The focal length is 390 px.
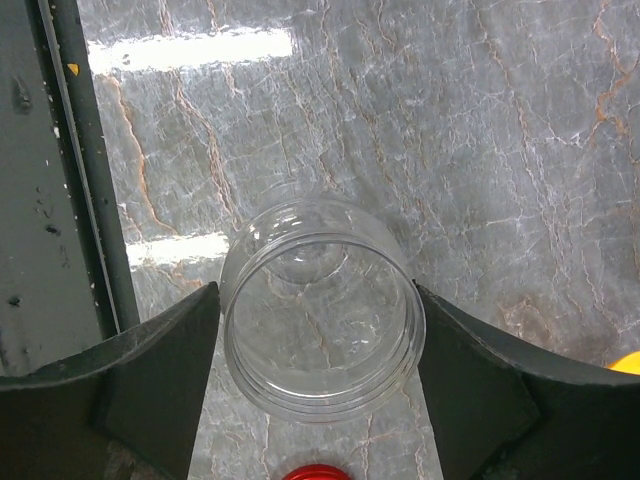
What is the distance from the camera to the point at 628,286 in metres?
0.27

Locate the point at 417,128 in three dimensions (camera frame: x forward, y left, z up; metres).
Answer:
(0.232, -0.059, 0.067)

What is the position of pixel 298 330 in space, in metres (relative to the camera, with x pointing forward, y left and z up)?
(0.254, 0.013, -0.058)

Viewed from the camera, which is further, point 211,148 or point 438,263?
point 438,263

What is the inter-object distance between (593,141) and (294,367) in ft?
0.78

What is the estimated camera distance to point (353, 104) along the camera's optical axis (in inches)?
8.87

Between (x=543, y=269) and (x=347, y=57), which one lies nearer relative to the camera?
(x=347, y=57)

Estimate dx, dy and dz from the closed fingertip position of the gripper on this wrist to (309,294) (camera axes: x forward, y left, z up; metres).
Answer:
(0.100, 0.004, -0.013)

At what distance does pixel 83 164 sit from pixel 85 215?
0.097 feet

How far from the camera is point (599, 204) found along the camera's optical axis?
0.831ft

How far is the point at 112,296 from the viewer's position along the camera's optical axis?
9.46 inches

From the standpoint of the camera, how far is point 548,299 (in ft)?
0.87

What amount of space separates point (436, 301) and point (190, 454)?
0.09 m

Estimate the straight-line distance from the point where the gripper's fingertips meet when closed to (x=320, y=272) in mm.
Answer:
97

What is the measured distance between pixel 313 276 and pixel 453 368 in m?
0.15

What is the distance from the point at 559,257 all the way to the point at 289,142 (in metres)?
0.19

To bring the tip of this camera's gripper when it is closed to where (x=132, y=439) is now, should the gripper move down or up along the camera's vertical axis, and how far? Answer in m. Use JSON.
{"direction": "down", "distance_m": 0.020}

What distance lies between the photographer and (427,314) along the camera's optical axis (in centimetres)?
12.6

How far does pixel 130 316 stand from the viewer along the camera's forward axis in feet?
0.80

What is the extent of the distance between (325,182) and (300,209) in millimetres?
22

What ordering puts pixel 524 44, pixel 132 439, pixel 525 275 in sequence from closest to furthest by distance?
1. pixel 132 439
2. pixel 524 44
3. pixel 525 275

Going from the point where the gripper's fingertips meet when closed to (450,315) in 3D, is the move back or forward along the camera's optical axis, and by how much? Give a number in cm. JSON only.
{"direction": "back", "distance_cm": 3.6}

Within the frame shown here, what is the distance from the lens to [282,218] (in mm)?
229

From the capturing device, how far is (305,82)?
0.22 m

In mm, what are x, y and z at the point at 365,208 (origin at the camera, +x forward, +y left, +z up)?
(240, -29, 20)

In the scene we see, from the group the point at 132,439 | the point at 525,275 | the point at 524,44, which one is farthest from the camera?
the point at 525,275

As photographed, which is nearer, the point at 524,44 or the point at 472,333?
the point at 472,333
